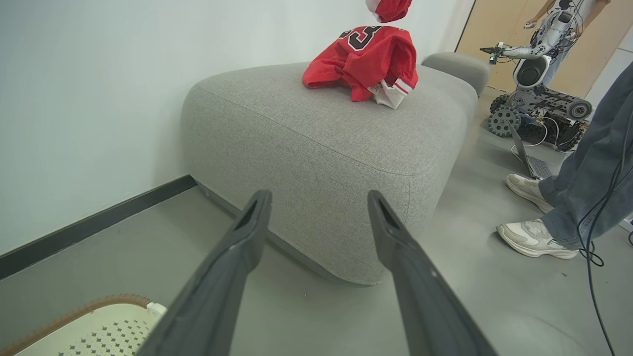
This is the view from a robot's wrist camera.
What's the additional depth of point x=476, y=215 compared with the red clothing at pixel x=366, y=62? The depth of point x=476, y=215 exceeds that of the red clothing at pixel x=366, y=62 by 16.7 inches.
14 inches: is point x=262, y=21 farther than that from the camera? Yes
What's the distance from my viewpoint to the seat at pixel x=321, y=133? The camera is separated from the seat at pixel x=321, y=133 by 15.5 inches.
